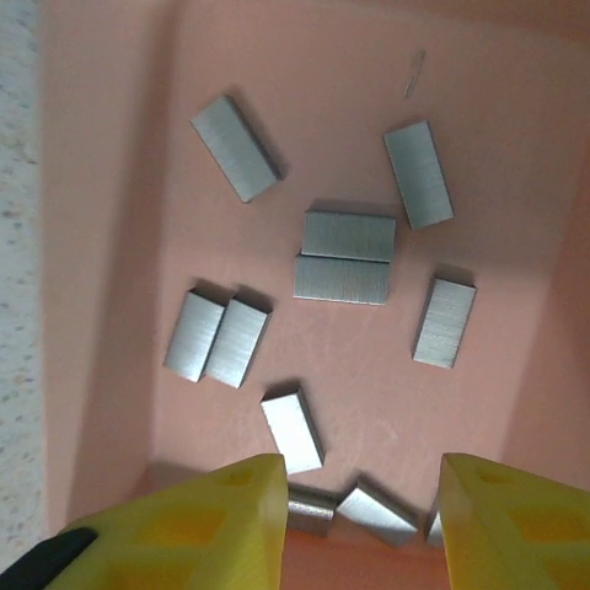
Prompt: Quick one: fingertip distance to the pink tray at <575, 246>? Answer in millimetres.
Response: 89

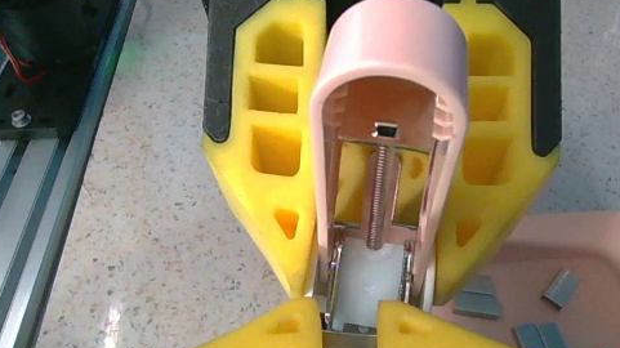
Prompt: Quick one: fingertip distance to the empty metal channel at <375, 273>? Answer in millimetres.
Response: 15

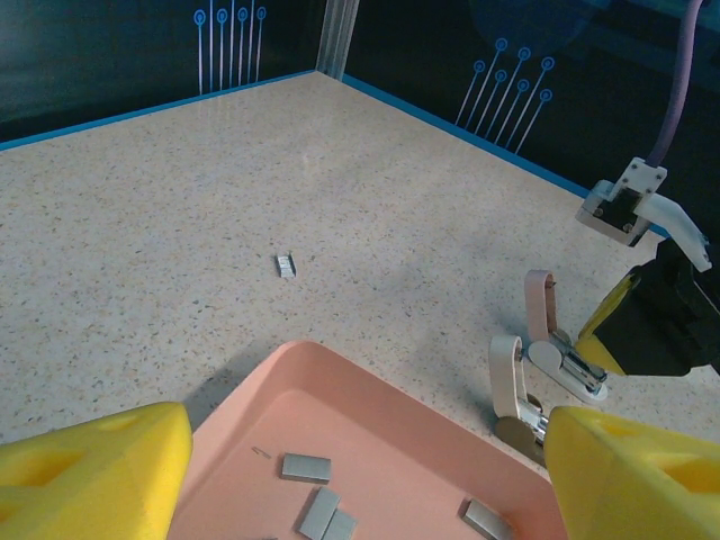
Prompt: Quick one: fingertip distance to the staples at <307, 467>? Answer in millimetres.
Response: 170

